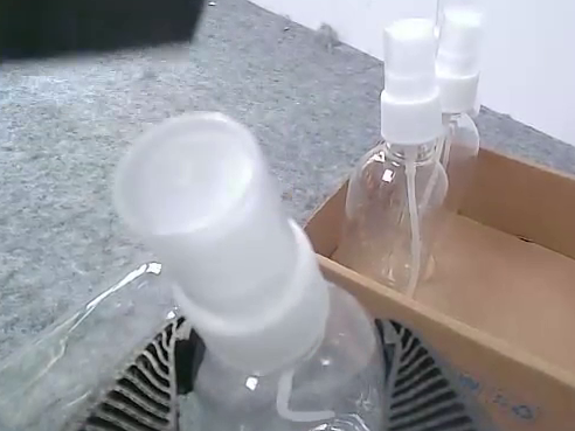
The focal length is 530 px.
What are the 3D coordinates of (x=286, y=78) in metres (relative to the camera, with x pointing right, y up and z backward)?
(0.000, 0.120, -0.462)

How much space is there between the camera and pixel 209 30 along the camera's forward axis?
0.526 meters

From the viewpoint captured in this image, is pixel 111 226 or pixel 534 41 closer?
pixel 111 226

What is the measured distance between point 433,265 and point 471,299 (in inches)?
1.12

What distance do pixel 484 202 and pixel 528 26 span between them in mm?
185

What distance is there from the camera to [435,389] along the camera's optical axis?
9.7 cm

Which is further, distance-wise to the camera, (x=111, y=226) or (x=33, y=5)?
(x=111, y=226)

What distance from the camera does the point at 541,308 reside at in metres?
0.280

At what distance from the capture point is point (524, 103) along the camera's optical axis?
448 millimetres

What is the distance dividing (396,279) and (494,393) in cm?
8.2

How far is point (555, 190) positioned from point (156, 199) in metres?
0.290

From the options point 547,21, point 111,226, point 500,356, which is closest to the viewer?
point 500,356

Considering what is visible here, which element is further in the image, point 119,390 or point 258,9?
point 258,9

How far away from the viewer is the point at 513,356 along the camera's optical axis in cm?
20.3

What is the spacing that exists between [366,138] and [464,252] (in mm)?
137

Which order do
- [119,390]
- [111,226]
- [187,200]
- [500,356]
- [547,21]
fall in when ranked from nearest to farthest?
[187,200] < [119,390] < [500,356] < [111,226] < [547,21]

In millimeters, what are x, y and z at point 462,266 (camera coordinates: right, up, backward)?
(101, -30, -299)

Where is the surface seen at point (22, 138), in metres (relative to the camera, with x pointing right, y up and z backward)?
(-0.176, 0.051, -0.361)

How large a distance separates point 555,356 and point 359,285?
4.42 inches

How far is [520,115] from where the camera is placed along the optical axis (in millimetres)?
453

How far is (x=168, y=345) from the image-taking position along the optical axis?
114 millimetres

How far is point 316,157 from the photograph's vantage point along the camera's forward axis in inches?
14.99

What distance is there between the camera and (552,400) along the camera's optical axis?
0.660 ft
